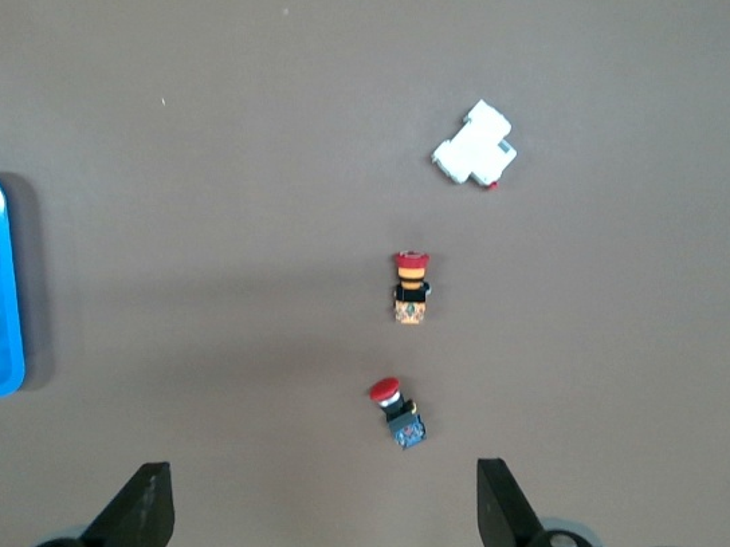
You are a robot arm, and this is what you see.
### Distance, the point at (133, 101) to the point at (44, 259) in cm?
21.6 centimetres

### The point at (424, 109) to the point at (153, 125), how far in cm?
30.4 centimetres

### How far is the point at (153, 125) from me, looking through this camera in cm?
58.2 centimetres

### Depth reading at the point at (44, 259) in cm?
60.9 centimetres

